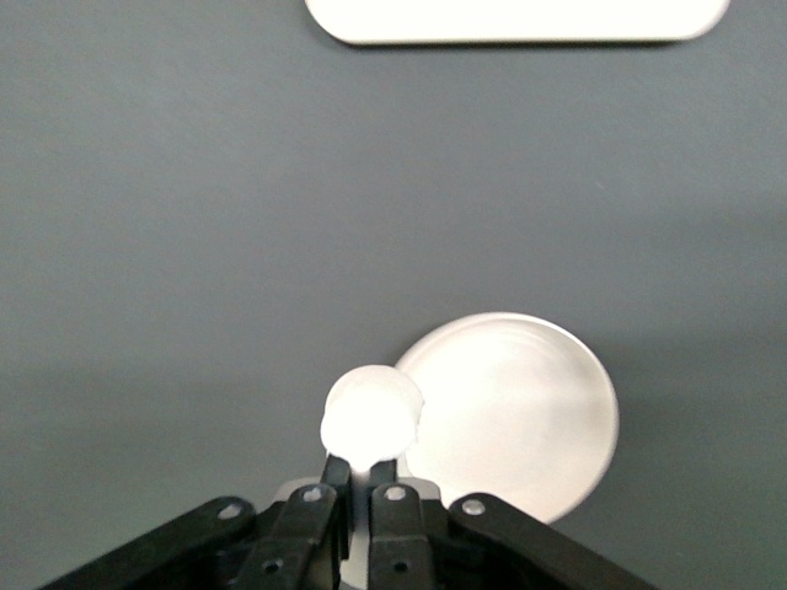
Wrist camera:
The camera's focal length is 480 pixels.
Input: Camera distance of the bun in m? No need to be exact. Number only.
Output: 0.14
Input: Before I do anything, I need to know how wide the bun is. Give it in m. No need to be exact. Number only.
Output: 0.03
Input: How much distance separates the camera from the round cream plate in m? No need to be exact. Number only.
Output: 0.40
